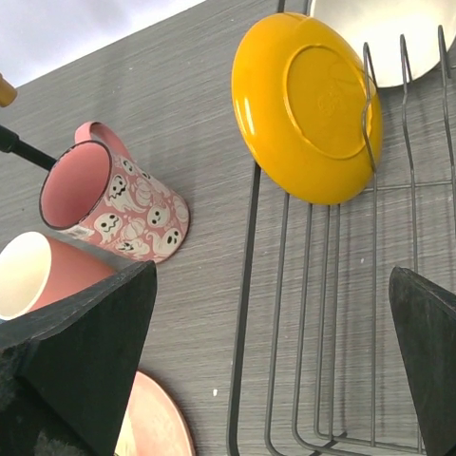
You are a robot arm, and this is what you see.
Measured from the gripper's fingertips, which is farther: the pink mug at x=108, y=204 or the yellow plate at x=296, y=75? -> The pink mug
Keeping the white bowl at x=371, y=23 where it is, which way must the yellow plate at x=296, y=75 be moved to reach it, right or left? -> Right
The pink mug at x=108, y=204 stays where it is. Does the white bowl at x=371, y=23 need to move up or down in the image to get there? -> Down
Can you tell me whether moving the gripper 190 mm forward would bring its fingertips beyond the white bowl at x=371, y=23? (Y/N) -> N
